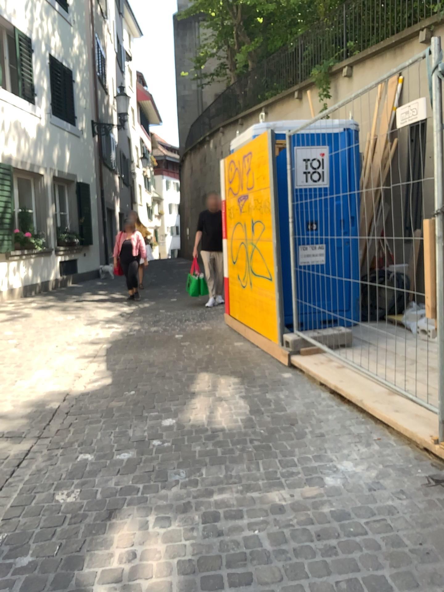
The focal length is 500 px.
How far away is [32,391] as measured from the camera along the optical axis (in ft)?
13.8

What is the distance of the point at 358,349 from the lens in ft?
14.3

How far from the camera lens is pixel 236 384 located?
4.14 metres

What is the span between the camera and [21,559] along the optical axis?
206cm

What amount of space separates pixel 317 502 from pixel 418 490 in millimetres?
504

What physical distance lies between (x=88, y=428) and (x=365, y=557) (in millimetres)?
2062

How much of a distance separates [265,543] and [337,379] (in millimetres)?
1866

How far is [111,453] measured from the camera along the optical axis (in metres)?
2.98

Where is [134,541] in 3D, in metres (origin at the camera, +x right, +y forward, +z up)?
(-0.38, 2.12, -1.05)

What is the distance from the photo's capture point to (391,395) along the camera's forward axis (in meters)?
3.21

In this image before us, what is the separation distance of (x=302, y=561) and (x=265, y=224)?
3413 mm

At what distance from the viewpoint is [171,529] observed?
219 centimetres

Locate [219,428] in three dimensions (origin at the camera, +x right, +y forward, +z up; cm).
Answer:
(-2, 327, -88)

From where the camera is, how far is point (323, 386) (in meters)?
3.91

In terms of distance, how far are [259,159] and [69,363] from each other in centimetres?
273

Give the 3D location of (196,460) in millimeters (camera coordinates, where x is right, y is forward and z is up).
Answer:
(-150, 2834, -942)

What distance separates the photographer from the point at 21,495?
2564 millimetres
